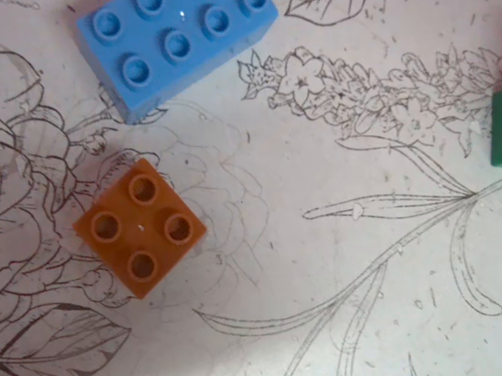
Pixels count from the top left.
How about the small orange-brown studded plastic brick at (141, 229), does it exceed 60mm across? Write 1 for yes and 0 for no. 0
